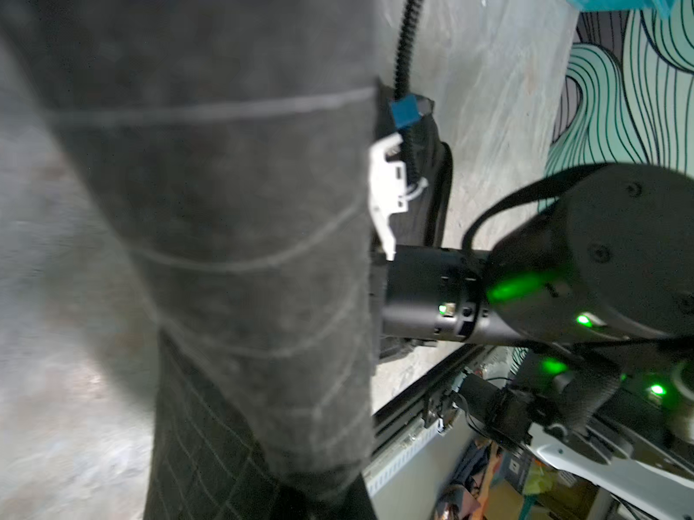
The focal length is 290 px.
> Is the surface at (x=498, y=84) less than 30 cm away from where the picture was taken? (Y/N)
N.
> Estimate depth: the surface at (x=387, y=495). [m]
Maybe 0.488 m.
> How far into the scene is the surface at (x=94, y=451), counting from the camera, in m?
Maybe 0.171 m.
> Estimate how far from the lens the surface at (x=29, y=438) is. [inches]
Looks like 5.7 in.
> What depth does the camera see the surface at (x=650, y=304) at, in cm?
Maybe 10.2 cm.
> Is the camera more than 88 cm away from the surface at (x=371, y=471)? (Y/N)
N.
